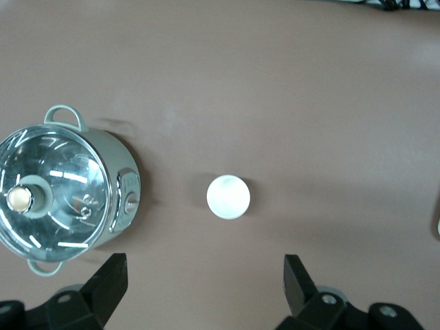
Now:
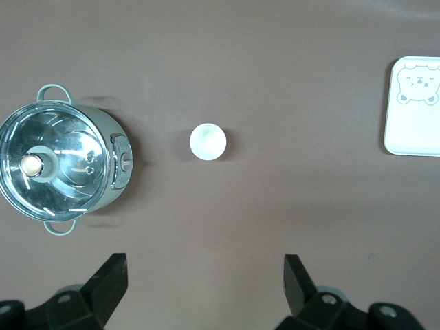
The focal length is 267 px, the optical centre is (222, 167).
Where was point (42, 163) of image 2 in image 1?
[32, 198]
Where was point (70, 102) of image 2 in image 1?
[79, 128]
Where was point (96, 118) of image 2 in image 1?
[104, 148]
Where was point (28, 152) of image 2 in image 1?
[18, 183]
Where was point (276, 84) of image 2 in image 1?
[318, 137]
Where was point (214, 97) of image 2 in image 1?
[244, 140]
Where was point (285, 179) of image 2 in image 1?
[312, 248]
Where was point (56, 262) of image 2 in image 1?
[39, 292]
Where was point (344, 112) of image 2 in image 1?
[396, 182]
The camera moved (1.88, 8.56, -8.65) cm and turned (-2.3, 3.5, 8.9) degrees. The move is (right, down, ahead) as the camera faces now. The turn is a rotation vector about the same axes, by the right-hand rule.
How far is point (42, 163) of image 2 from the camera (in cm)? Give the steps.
In image 1: (32, 198)
Lens distortion: small
Without the rotation = (32, 198) rotated by (2.3, -3.5, -8.9) degrees = (14, 220)
Disparity in y = 220 - 163 = 57 px
Pixels from centre = 220 - 167 = 53 px
Depth = (focal length × move down - pixels from centre × move ahead) / disparity = (267 × 8.56 - 53 × (-8.65)) / 57 = (2285.52 - (-458.45)) / 57 = 2743.97 / 57 = 48.1 cm
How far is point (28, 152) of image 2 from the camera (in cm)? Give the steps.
In image 1: (18, 183)
Lens distortion: small
Without the rotation = (18, 183) rotated by (2.3, -3.5, -8.9) degrees = (-4, 207)
Disparity in y = 207 - 152 = 55 px
Pixels from centre = 207 - 167 = 40 px
Depth = (focal length × move down - pixels from centre × move ahead) / disparity = (267 × 8.56 - 40 × (-8.65)) / 55 = (2285.52 - (-346)) / 55 = 2631.52 / 55 = 47.8 cm
